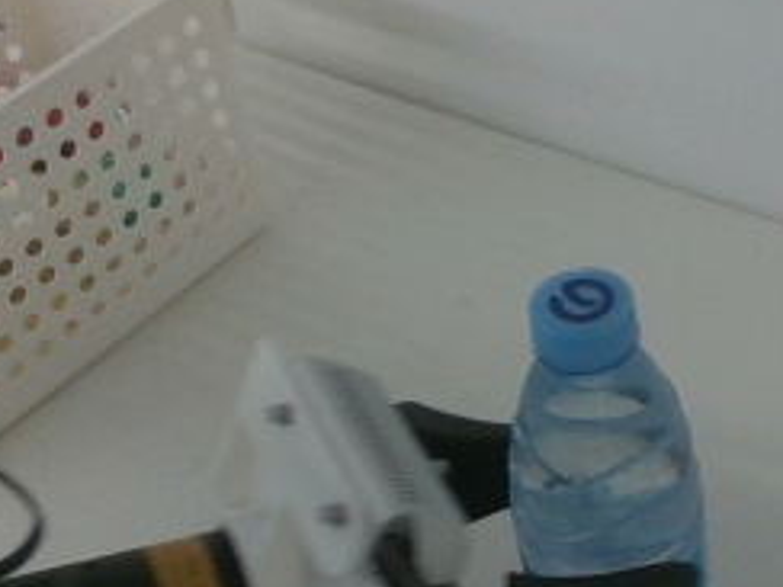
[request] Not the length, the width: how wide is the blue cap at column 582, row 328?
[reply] 3.0 centimeters
